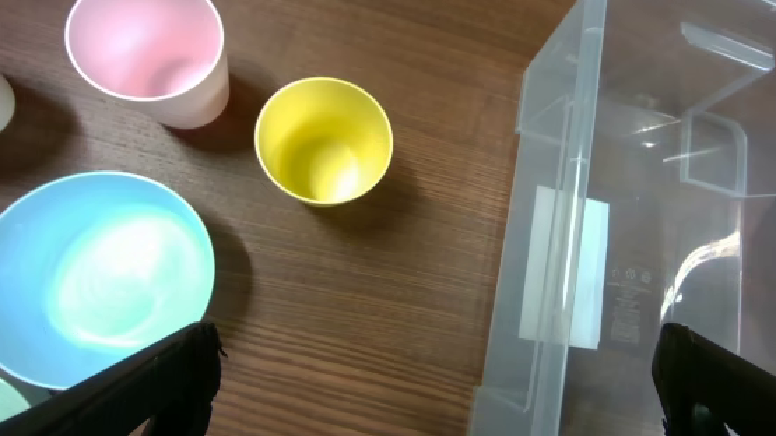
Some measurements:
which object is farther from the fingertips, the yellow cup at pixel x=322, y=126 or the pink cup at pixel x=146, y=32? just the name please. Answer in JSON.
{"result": "pink cup"}
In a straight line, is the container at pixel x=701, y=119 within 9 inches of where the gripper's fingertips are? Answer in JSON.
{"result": false}
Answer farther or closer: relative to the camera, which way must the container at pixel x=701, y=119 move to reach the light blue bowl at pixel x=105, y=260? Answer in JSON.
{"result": "closer"}
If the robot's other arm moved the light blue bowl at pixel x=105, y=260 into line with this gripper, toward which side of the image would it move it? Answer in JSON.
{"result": "right"}
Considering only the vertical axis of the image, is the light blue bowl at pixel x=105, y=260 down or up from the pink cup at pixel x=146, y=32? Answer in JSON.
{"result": "down"}
